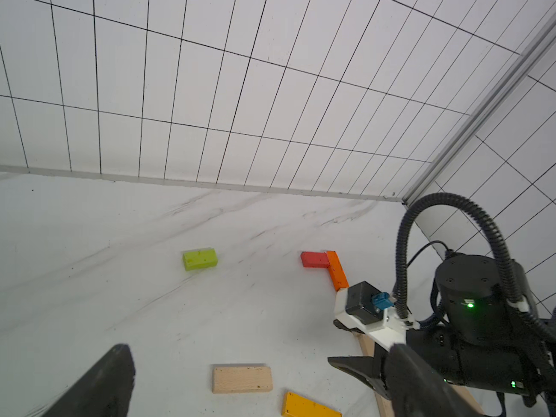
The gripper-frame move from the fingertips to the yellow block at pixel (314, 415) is 8.8 cm to the right, 37.2 cm down and 17.6 cm forward.
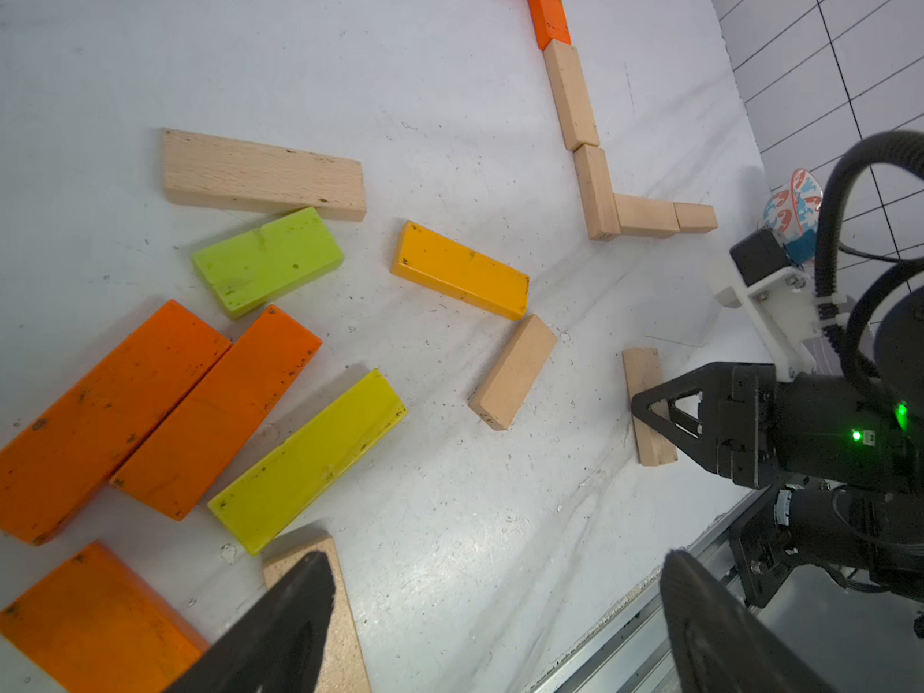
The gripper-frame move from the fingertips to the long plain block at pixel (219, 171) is 12.6 cm to the left, 7.5 cm up and 13.7 cm forward.
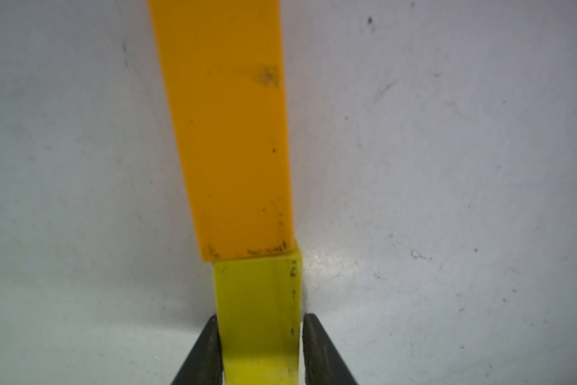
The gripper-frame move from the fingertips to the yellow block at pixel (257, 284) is 0.0 cm to the left, 3.2 cm up and 1.0 cm back.
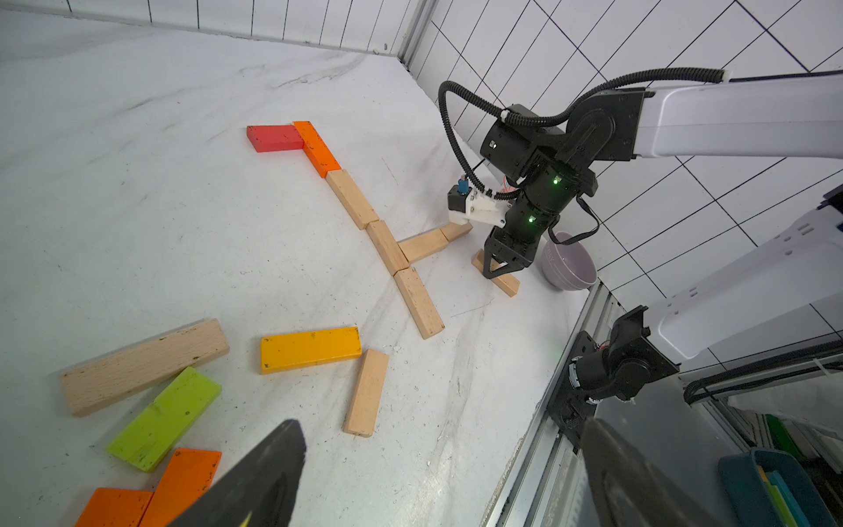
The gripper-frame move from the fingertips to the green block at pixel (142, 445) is 20.0 cm to the left, 10.5 cm down and 6.6 cm forward.
